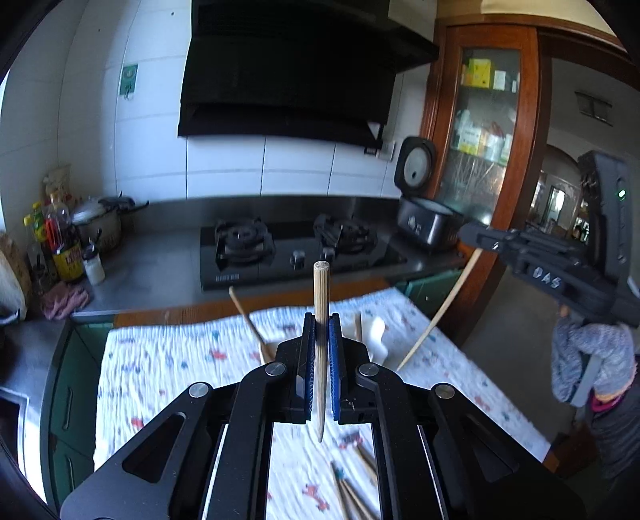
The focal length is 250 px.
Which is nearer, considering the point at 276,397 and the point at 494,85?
the point at 276,397

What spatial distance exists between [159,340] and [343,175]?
1044mm

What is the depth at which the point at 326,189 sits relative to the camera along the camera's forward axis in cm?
116.4

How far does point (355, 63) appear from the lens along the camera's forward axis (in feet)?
2.58

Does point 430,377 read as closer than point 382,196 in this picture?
Yes

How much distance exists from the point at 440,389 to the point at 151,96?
3.634ft

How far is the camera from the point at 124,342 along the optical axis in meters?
0.38

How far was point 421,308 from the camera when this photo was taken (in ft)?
3.23

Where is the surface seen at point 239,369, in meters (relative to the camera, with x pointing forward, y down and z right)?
(0.412, 0.208, -0.156)

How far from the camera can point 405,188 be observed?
1.14 metres

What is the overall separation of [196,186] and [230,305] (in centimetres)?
60.4

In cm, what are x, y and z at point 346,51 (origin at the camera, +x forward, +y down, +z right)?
(74.5, -84.9, 9.6)

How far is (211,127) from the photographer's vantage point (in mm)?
756

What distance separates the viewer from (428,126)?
1139 millimetres

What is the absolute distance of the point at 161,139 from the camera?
2.396ft

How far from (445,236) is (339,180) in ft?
1.87

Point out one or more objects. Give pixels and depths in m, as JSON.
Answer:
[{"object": "chopstick", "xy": [321, 320], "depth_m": 0.112}, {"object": "patterned cloth", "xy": [168, 360], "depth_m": 0.386}]

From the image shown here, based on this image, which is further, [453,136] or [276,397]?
[453,136]
